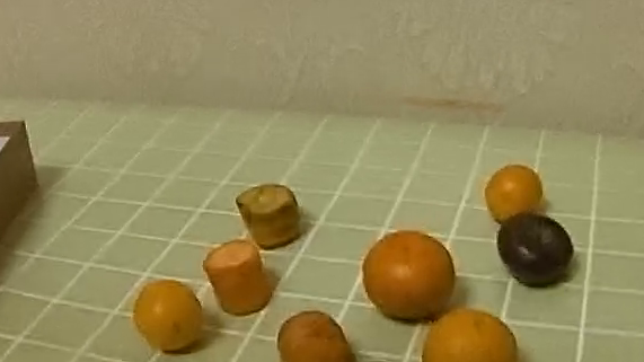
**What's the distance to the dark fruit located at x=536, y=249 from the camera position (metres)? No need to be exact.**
That's 0.42 m.

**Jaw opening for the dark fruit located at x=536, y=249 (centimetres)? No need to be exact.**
About 4 cm, judging by the image.

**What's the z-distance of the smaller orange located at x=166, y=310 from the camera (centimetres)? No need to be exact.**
The camera is 38 cm from the smaller orange located at x=166, y=310.

